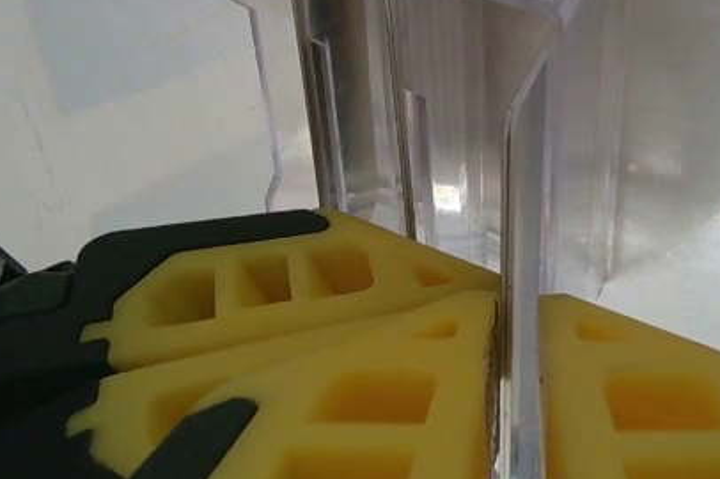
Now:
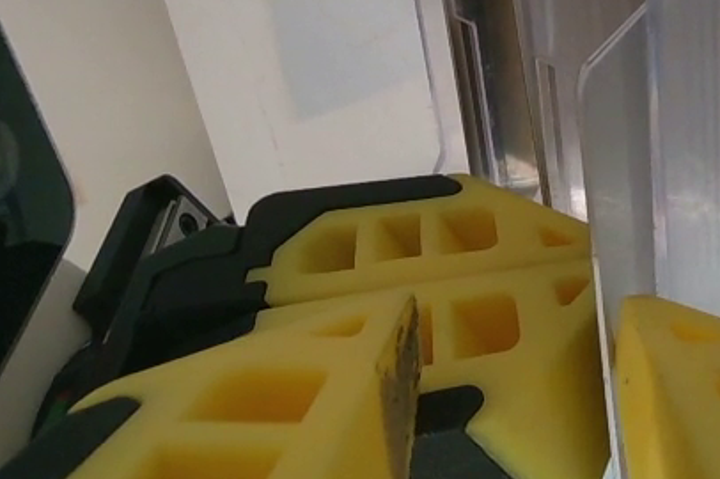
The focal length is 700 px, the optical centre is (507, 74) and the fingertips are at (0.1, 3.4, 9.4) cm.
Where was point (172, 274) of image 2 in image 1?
out of view
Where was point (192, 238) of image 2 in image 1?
out of view
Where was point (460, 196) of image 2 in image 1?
[328, 232]
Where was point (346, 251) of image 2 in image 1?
[201, 297]
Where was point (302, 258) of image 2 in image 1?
[149, 308]
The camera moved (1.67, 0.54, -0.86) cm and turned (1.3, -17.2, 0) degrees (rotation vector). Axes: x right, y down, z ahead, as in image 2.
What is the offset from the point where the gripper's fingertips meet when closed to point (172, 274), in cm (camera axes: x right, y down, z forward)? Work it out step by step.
In image 1: out of view, so can't triangulate
Depth by eye ≈ 11.7 cm
Right of the camera = (x - centre x) · depth / focal length = (172 - 507) · 11.7 / 700 = -5.6 cm
Down from the camera = (y - centre y) · depth / focal length = (274 - 74) · 11.7 / 700 = 3.3 cm
From the fingertips = (right, down, depth) - fingertips = (-5.6, 3.3, 11.7) - (0.1, 3.4, 9.4) = (-5.7, -0.1, 2.3) cm
Is that point where the fingertips would close? no
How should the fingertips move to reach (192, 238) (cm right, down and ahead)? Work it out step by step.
In image 1: out of view, so can't triangulate
Depth by eye ≈ 12.3 cm
Right of the camera = (x - centre x) · depth / focal length = (192 - 507) · 12.3 / 700 = -5.5 cm
Down from the camera = (y - centre y) · depth / focal length = (238 - 74) · 12.3 / 700 = 2.9 cm
From the fingertips = (right, down, depth) - fingertips = (-5.5, 2.9, 12.3) - (0.1, 3.4, 9.4) = (-5.6, -0.5, 2.9) cm
Is that point where the fingertips would close? no
